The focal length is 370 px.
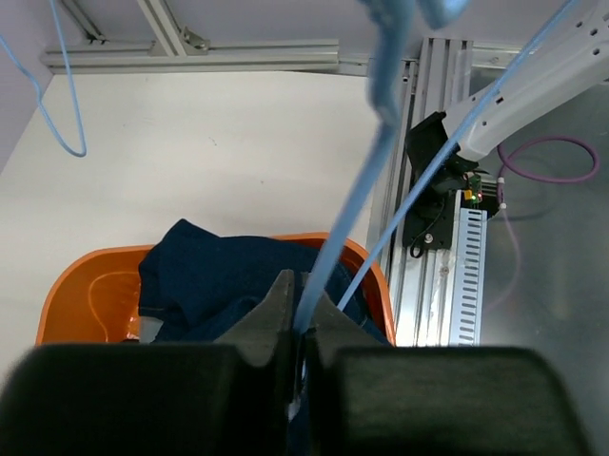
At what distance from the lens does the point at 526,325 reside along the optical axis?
0.50 meters

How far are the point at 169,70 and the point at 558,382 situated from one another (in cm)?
82.8

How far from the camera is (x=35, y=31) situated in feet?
2.38

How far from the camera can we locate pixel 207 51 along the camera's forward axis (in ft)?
2.30

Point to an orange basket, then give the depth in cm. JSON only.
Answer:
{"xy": [86, 285], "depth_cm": 45.0}

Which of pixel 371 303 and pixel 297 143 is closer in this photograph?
pixel 371 303

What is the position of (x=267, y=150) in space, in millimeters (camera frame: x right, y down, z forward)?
(-66, -141, 648)

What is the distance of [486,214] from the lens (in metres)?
0.56

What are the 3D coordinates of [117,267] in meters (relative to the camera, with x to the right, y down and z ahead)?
(-0.234, 0.045, 0.458)

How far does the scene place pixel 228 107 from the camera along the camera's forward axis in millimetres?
690

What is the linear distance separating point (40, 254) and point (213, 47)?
48.7cm

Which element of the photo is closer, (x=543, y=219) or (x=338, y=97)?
(x=543, y=219)

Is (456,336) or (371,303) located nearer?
(371,303)

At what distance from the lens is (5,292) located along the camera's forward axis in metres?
0.61

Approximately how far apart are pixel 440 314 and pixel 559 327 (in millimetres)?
156

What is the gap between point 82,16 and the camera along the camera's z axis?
31.28 inches

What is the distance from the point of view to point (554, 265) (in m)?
0.52

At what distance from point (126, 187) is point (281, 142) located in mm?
287
